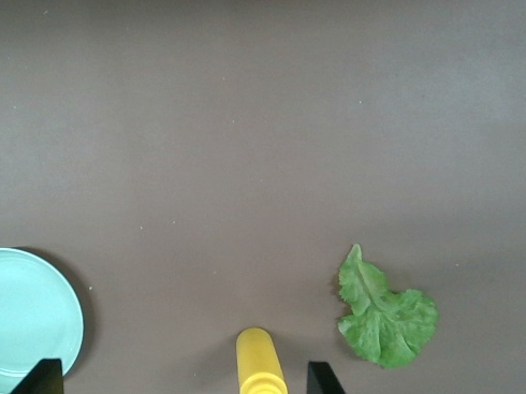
(1) From the camera's view, which side of the green lettuce leaf faces away from the yellow squeeze bottle near (260, 374), left or right, so a sideways reach there won't hit the yellow squeeze bottle near (260, 374)?
1. right 2. left
Solution: 1. right
(2) Dragging a cursor across the photo from the left edge to the right edge, which would it pass first, the green lettuce leaf or the yellow squeeze bottle near (260, 374)?
1. the green lettuce leaf 2. the yellow squeeze bottle
Solution: 2. the yellow squeeze bottle
